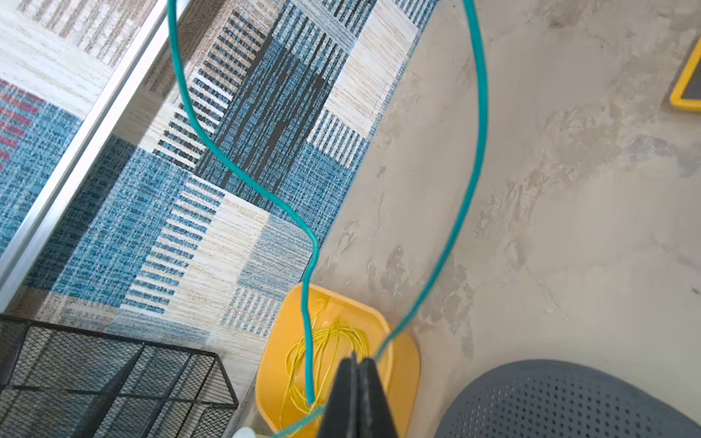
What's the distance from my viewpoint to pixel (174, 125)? 50.6 cm
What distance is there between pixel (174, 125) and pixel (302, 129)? 20.7 cm
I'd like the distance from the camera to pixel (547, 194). 34.1 cm
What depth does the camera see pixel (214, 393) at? 58.7 cm
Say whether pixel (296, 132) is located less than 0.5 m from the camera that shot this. no
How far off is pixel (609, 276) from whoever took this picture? 27.6 cm
